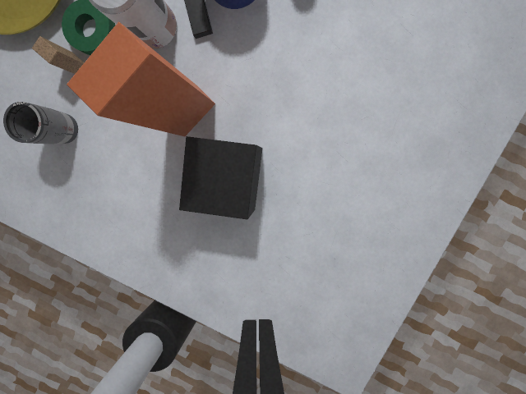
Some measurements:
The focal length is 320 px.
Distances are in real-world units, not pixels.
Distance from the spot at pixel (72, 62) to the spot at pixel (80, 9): 7.8 centimetres
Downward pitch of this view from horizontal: 82°
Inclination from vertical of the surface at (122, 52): 90°
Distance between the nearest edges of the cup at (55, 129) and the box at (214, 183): 19.6 centimetres
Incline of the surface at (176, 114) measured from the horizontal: 90°
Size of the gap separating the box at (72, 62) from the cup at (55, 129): 5.8 centimetres
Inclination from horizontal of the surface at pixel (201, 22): 0°
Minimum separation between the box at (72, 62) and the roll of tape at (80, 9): 1.0 centimetres
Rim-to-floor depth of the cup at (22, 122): 7.5 centimetres
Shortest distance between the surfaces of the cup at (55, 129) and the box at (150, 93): 14.1 centimetres
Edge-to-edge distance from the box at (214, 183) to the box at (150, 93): 2.5 centimetres
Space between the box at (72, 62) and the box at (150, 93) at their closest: 14.7 centimetres
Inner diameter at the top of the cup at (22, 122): 4.6 centimetres
